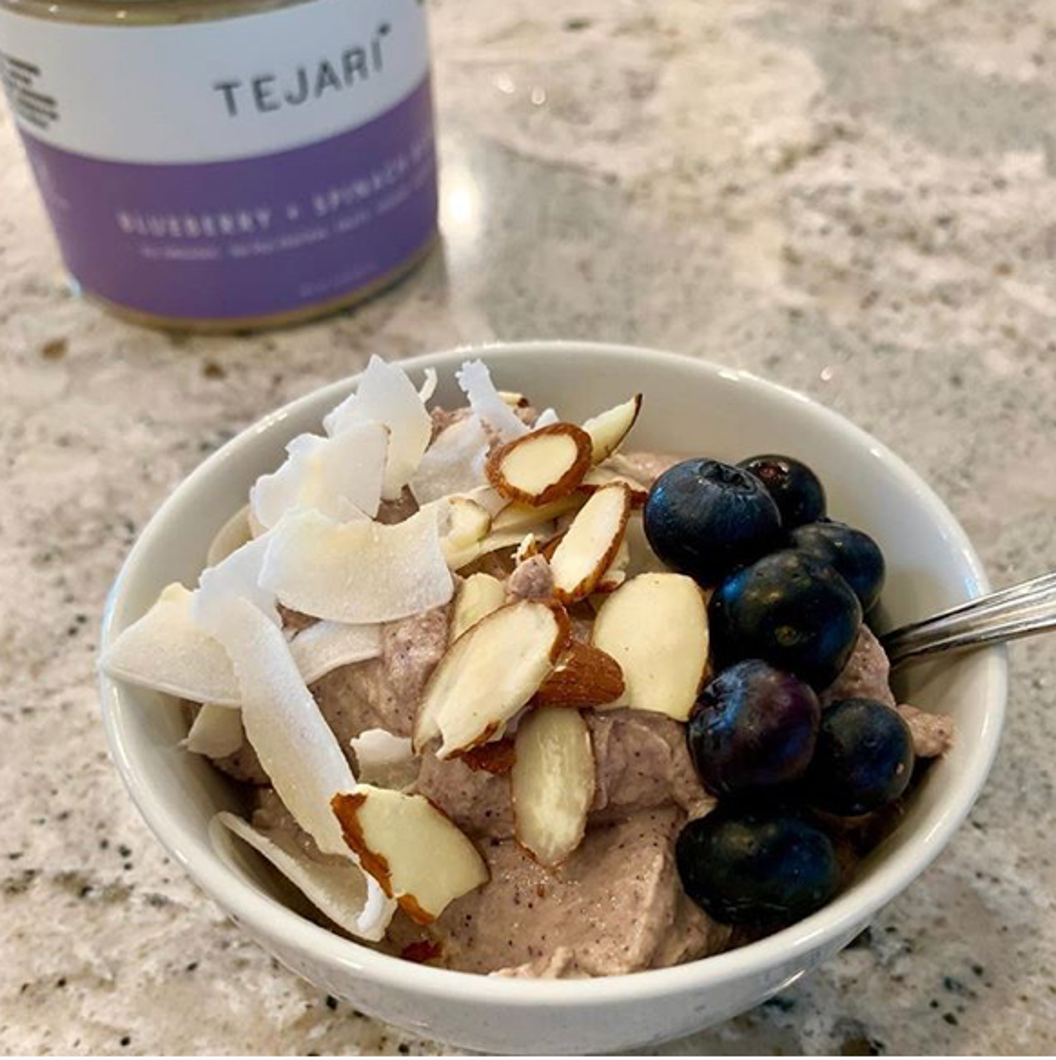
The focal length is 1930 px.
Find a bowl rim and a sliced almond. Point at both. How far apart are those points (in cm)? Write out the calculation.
Bowl rim: at (608, 986), depth ≈ 21.4 cm
Sliced almond: at (552, 783), depth ≈ 23.4 cm
Offset across the image ≈ 2.1 cm
Depth offset = 23.4 − 21.4 = 2.0 cm
Straight-line distance = √(offset across the image² + depth offset²) = √(2.1² + 2.0²) = 2.9 cm
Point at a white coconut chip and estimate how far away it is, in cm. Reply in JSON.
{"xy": [282, 719], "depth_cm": 24.6}
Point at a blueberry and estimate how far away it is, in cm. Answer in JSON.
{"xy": [757, 866], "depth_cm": 22.5}
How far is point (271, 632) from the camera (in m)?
0.249
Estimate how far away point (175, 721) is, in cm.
25.6
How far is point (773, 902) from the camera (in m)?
0.226
